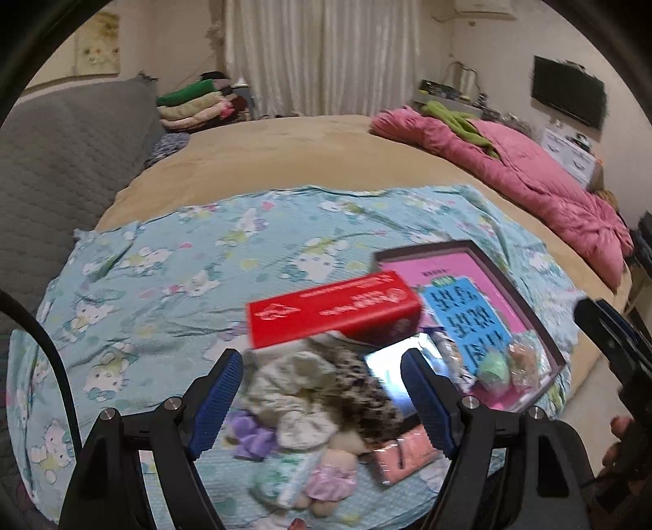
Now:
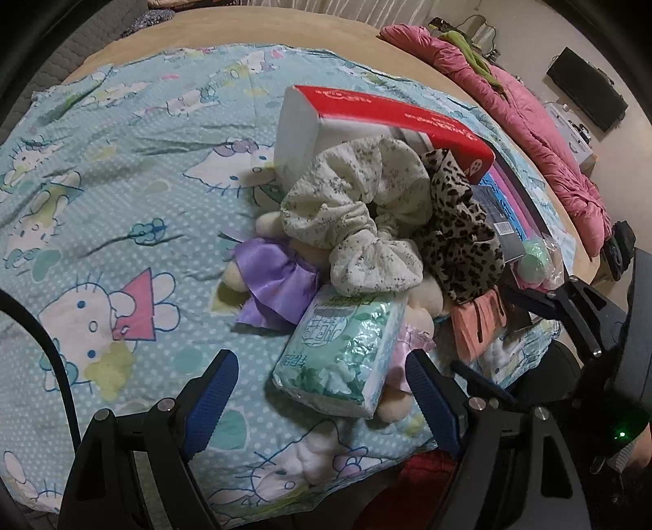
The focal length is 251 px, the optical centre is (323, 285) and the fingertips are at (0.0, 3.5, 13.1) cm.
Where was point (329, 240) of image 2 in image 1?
[274, 417]
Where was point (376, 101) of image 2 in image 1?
[304, 306]
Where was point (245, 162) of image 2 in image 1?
[242, 343]
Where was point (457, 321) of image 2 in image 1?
[375, 456]
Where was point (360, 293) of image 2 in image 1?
[287, 448]
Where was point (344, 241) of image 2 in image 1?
[280, 418]
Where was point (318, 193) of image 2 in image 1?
[258, 396]
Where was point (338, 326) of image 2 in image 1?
[275, 464]
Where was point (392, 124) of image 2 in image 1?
[307, 333]
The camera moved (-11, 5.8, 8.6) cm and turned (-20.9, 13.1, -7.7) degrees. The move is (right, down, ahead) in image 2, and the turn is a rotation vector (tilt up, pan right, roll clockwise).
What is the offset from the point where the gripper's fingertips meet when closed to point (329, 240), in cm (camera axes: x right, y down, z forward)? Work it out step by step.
In image 1: (274, 417)
Lens distortion: too large to triangulate
Depth ≈ 12.9 cm
Right of the camera = (x − centre x) × depth ÷ focal length = (329 − 323) × 12.9 ÷ 251 = 0.3 cm
Down from the camera = (y − centre y) × depth ÷ focal length = (240 − 285) × 12.9 ÷ 251 = -2.3 cm
From the fingertips = (right, down, depth) − fingertips = (0.3, -2.3, 12.9) − (0.0, 3.5, 13.1) = (0.3, -5.8, -0.2) cm
Would closing now pinch that exact spot? no
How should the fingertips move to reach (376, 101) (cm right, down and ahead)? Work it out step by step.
In image 1: (304, 306)
Lens distortion: too large to triangulate
Depth ≈ 14.0 cm
Right of the camera ≈ 3.7 cm
Down from the camera ≈ -13.0 cm
From the fingertips = (right, down, depth) − fingertips = (3.7, -13.0, 14.0) − (0.0, 3.5, 13.1) = (3.7, -16.5, 0.9) cm
Would closing now pinch that exact spot? no
